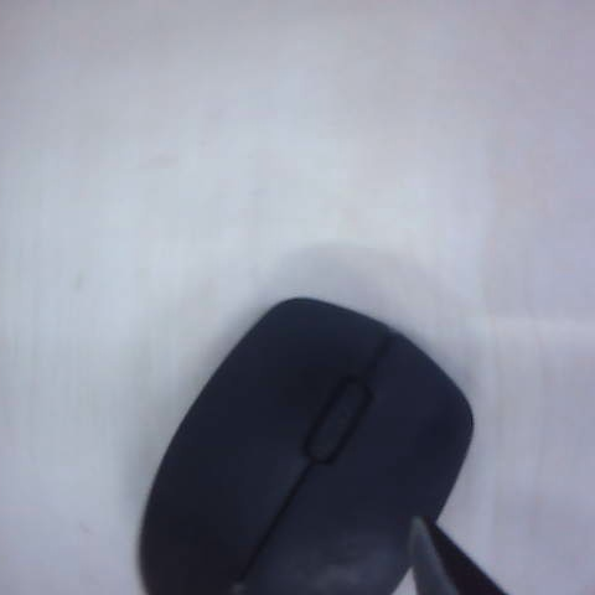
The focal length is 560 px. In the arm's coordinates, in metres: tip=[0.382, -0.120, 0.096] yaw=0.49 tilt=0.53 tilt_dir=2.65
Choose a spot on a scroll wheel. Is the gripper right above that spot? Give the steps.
Scroll wheel: at (332, 422)
Going straight down, the gripper lands at: (250, 462)
Offset right in the picture ≈ 0.018 m
Offset up in the picture ≈ 0.011 m
Picture right, in the arm's axes = (cos(yaw), sin(yaw)) = (cos(0.49), sin(0.49)) = (0.882, 0.471)
Picture up, in the arm's axes = (-sin(yaw), cos(yaw)) = (-0.471, 0.882)
Move = offset right · picture right + offset up · picture up = 0.018 · (0.882, 0.471) + 0.011 · (-0.471, 0.882) = (0.011, 0.018) m
Target = tip + move = (0.382, -0.120) + (0.011, 0.018) = (0.393, -0.102) m
Length of the move = √(0.011² + 0.018²) = 0.021 m
Lined up (within 0.02 m)? 0.021 ≥ 0.02, so no
